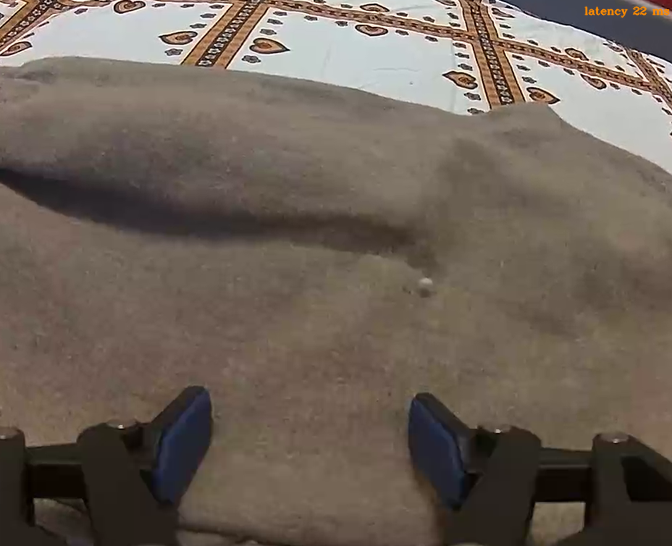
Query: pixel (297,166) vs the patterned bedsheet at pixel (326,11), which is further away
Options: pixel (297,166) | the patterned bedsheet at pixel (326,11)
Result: the patterned bedsheet at pixel (326,11)
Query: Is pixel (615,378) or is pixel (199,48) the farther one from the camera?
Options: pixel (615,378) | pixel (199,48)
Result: pixel (199,48)
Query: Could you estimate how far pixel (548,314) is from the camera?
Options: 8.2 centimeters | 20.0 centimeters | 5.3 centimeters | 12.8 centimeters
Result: 20.0 centimeters
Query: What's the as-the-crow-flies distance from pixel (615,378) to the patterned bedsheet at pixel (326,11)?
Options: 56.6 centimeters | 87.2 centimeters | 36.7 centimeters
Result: 36.7 centimeters
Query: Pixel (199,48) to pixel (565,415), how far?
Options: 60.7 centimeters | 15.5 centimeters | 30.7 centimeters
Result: 30.7 centimeters
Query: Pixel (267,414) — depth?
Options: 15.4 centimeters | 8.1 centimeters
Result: 15.4 centimeters
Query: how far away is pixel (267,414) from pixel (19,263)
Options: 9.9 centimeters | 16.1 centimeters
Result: 9.9 centimeters
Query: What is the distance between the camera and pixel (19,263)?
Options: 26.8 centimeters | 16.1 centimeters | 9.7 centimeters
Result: 16.1 centimeters
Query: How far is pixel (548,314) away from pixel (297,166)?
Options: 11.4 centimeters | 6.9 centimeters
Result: 11.4 centimeters
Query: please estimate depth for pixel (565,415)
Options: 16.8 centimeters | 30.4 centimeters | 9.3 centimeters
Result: 16.8 centimeters
